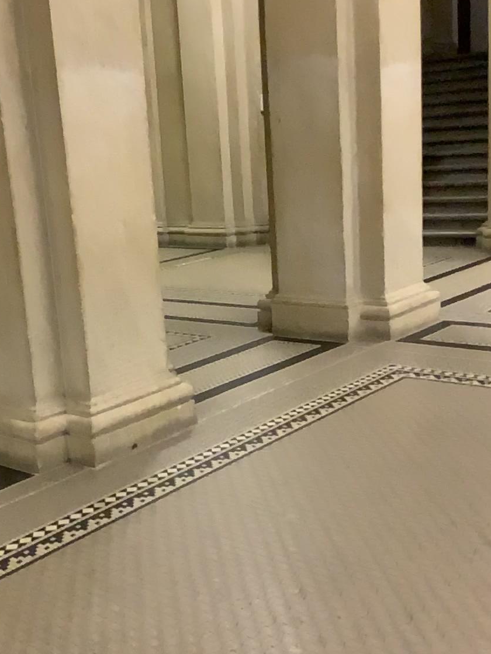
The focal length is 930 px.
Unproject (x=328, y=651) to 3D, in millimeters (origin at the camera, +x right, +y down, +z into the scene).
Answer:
(229, 898, 2574)

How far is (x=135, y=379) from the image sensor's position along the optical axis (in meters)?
4.40

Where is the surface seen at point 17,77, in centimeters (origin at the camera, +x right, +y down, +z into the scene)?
(-96, -105, 386)

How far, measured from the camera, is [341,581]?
9.72 ft

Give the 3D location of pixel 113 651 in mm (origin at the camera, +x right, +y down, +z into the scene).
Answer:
(-374, 926, 2617)

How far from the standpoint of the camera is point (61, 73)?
3.92 meters

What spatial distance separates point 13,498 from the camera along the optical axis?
379cm

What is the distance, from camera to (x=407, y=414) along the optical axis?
15.0 ft

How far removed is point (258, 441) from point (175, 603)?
1.52 m

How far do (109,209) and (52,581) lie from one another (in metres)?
1.78

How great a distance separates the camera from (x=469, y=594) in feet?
9.31

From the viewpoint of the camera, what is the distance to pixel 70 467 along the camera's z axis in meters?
4.12

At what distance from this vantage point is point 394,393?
4.91 m

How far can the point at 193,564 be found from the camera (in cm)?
314
